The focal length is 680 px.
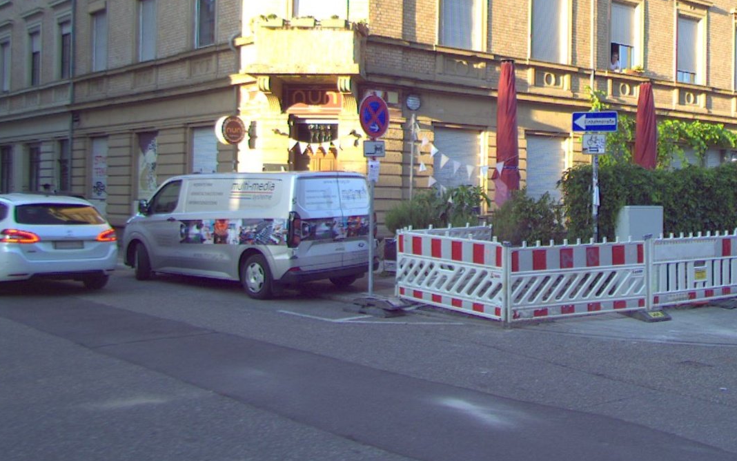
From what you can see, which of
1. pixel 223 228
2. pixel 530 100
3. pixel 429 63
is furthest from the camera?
pixel 530 100

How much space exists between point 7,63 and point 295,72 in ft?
58.4

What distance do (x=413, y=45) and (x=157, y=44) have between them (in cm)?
775

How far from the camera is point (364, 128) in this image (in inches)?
374

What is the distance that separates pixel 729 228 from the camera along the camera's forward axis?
9.66 m

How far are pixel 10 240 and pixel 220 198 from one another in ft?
9.47

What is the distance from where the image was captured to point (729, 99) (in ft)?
70.7

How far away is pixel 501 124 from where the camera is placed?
44.9 feet

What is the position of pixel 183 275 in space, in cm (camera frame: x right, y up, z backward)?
(-337, -78, -1329)

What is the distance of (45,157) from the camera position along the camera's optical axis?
25.5 meters

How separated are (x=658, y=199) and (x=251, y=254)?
6.60 metres

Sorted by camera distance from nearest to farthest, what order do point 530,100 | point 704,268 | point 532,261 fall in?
point 532,261 → point 704,268 → point 530,100

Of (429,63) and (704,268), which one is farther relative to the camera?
(429,63)

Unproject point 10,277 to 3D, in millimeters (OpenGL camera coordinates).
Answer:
(-4826, -590, -10071)

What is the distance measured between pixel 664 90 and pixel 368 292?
1503 centimetres

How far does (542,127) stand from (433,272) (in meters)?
10.3

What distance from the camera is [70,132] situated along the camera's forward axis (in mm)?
23919

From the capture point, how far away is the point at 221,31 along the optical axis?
17.6m

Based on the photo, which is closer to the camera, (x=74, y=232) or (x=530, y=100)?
(x=74, y=232)

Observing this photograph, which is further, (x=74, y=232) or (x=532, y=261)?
(x=74, y=232)

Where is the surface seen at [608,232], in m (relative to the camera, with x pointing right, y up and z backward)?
(3.79, -0.04, -10.36)

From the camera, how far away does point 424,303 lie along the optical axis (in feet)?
31.4

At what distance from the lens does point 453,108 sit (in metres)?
17.2
